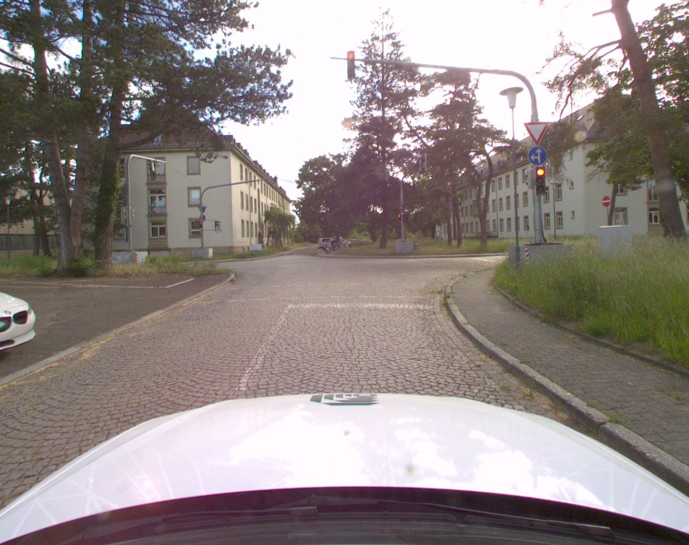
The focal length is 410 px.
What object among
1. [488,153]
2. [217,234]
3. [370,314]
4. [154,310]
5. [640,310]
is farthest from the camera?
[217,234]

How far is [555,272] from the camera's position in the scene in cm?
748

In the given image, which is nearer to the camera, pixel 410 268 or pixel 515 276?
pixel 515 276

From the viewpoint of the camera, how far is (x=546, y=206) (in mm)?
54969

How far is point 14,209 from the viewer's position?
34.9 m

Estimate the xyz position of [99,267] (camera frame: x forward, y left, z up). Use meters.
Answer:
(18.55, 11.22, 0.25)

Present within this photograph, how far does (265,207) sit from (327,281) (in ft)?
185

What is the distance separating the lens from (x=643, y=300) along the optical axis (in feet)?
18.0

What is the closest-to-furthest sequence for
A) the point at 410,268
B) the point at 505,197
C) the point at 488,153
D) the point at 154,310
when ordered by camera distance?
the point at 154,310 < the point at 410,268 < the point at 488,153 < the point at 505,197

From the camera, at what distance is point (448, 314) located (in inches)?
332

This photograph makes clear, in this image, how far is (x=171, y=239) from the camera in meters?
45.1

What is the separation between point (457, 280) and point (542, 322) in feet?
23.0

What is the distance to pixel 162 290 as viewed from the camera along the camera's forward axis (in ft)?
43.7

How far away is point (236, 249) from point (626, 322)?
146 ft

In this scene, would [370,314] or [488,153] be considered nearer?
[370,314]

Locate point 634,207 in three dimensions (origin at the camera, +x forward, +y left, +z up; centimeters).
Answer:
(4647, -3287, 733)

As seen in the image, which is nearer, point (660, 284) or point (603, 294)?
point (660, 284)

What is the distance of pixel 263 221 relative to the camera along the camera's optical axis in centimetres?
6566

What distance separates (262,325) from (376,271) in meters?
11.8

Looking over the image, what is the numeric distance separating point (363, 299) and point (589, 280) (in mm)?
4897

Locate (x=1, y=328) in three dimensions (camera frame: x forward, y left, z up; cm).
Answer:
(537, 450, -72)

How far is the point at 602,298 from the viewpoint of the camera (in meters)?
6.40

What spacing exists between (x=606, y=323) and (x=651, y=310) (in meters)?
0.61
